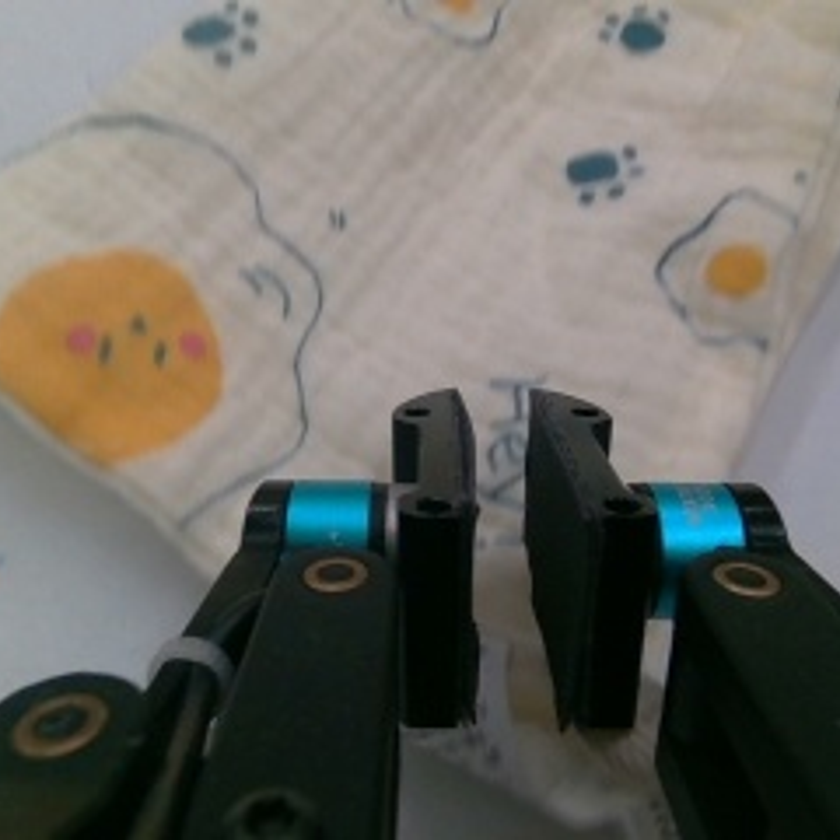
(1) How much jaw opening does the orange-yellow blob at pixel (103, 348) require? In centimetres, please.
Solution: The true width of the orange-yellow blob at pixel (103, 348) is 3.5 centimeters.
(2) Find the depth of the orange-yellow blob at pixel (103, 348). In centimetres, please.
Solution: From the look of it, the orange-yellow blob at pixel (103, 348) is 12.9 centimeters from the camera.
(3) Estimate the camera's range to the cloth. In centimetres, please.
Solution: In this image, the depth of the cloth is roughly 15.0 centimeters.
